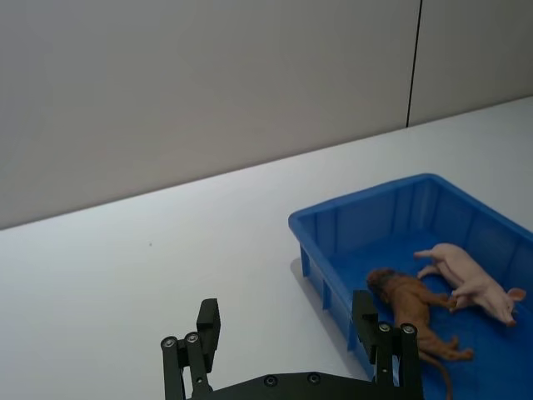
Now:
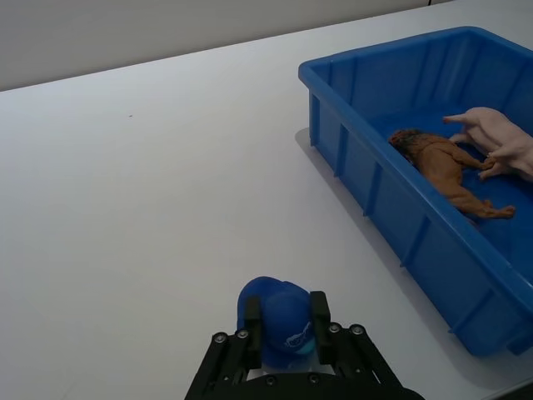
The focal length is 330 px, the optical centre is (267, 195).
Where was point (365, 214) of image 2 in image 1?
[348, 349]
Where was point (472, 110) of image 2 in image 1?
[438, 246]
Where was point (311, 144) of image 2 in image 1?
[304, 275]
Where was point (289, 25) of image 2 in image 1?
[287, 151]
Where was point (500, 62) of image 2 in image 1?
[456, 205]
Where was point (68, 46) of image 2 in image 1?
[101, 180]
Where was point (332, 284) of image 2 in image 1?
out of view
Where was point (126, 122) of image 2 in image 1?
[145, 253]
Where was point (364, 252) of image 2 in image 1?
hidden
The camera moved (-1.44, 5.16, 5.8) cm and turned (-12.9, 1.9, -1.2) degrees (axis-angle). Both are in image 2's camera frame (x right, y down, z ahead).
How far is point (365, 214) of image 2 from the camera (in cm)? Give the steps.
In image 1: (348, 349)
Lens distortion: small
Corrected for the turn = (348, 349) rotated by (12.9, -1.9, 1.2) degrees = (329, 266)
Parallax in y = 266 - 214 = 52 px
Pixels from centre = 266 - 195 = 71 px
Depth = (focal length · move down - pixels from centre · move ahead) / parallax = (330 · 5.16 - 71 · 5.8) / 52 = (1702.8 - 411.8) / 52 = 1291 / 52 = 24.8 cm
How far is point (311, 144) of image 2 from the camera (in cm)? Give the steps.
In image 1: (304, 275)
Lens distortion: small
Corrected for the turn = (304, 275) rotated by (12.9, -1.9, 1.2) degrees = (291, 200)
Parallax in y = 200 - 144 = 56 px
Pixels from centre = 200 - 195 = 5 px
Depth = (focal length · move down - pixels from centre · move ahead) / parallax = (330 · 5.16 - 5 · 5.8) / 56 = (1702.8 - 29) / 56 = 1673.8 / 56 = 29.9 cm
